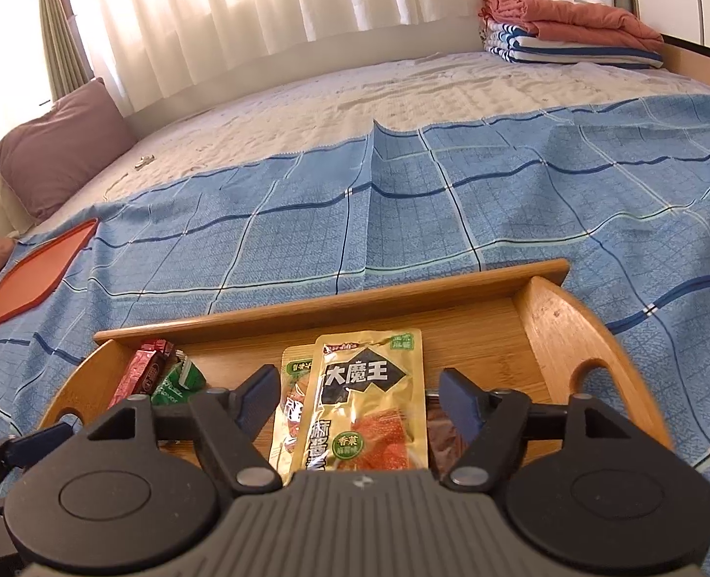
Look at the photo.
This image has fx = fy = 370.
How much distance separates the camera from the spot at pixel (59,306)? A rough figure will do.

35 centimetres

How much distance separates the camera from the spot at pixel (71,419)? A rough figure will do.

21 centimetres

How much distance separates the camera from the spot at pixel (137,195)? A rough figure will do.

59 centimetres

